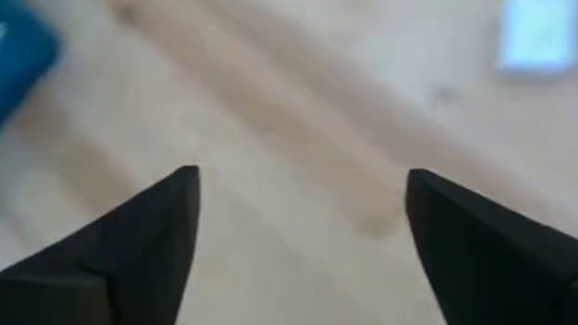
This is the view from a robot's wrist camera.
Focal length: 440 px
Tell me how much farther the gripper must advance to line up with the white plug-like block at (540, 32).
about 0.164m

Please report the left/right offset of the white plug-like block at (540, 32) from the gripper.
right: 0.153m

